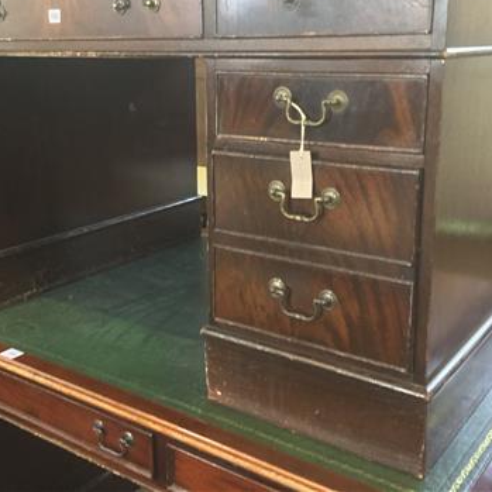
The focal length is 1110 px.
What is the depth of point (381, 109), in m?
1.259
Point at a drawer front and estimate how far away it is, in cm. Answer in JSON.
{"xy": [81, 7], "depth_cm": 150.5}
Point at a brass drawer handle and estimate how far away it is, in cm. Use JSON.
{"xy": [319, 202], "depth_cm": 131.4}
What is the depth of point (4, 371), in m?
1.644
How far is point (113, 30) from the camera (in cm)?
147.6
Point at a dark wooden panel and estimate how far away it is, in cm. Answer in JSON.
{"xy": [491, 188], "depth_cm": 141.4}
